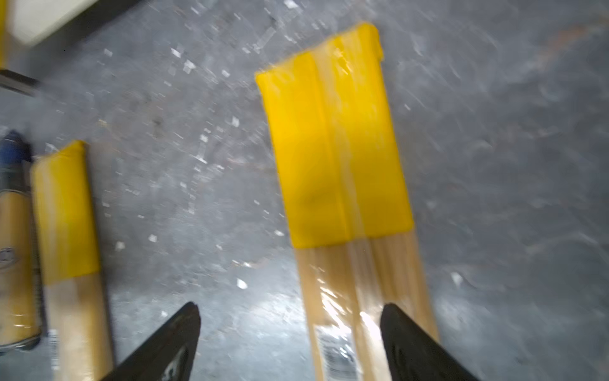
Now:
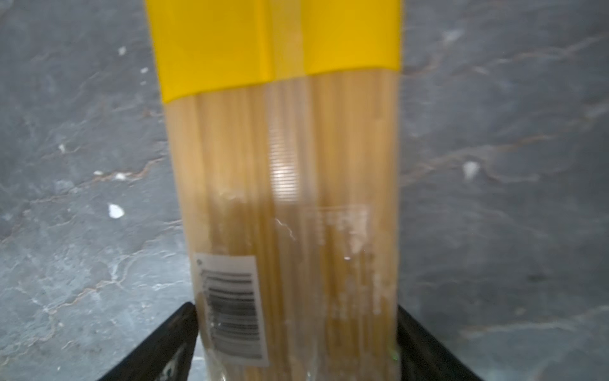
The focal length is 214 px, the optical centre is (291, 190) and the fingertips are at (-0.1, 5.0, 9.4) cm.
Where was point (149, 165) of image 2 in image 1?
[263, 260]
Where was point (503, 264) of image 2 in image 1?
[494, 346]
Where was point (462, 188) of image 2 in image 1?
[454, 291]
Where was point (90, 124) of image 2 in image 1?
[235, 236]
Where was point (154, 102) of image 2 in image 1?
[270, 227]
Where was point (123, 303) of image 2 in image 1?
[237, 343]
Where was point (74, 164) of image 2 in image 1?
[224, 256]
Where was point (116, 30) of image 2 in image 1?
[254, 193]
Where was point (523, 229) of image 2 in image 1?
[503, 322]
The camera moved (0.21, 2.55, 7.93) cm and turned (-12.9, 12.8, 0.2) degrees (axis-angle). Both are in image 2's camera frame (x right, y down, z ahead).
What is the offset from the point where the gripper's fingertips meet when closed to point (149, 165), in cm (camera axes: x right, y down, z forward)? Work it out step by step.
In image 1: (263, 260)
Lens distortion: small
With the camera's turn undone = (263, 260) rotated by (12.9, -12.8, -0.2) degrees = (215, 212)
Disparity in x = 215 − 149 = 66 px
Pixels from centre = 215 − 291 = -76 px
Depth = (focal length × move right − pixels from centre × move ahead) ÷ disparity = (214 × 0.21 − (-76) × 7.93) ÷ 66 = (44.94 − (-602.68)) ÷ 66 = 647.62 ÷ 66 = 9.8 cm
Right of the camera = (x − centre x) × depth ÷ focal length = (149 − 291) × 9.8 ÷ 214 = -6.5 cm
Down from the camera = (y − centre y) × depth ÷ focal length = (165 − 190) × 9.8 ÷ 214 = -1.1 cm
Offset = (right, down, depth) − fingertips = (-6.5, -1.1, 9.8) − (-0.1, 5.0, 9.4) = (-6.4, -6.1, 0.4) cm
Is that point where the fingertips would close? no
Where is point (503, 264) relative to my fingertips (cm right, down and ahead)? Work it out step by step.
In image 1: (494, 346)
Lens distortion: small
With the camera's turn undone = (494, 346) rotated by (12.9, -12.8, -0.2) degrees = (403, 265)
Disparity in x = 403 − 503 = -100 px
Pixels from centre = 403 − 291 = 112 px
Depth = (focal length × move right − pixels from centre × move ahead) ÷ disparity = (214 × 0.21 − 112 × 7.93) ÷ (-100) = (44.94 − 888.16) ÷ (-100) = -843.22 ÷ (-100) = 8.4 cm
Right of the camera ≈ 8.4 cm
Down from the camera ≈ 2.7 cm
Offset = (right, down, depth) − fingertips = (8.4, 2.7, 8.4) − (-0.1, 5.0, 9.4) = (8.5, -2.3, -1.0) cm
Is that point where the fingertips would close? no
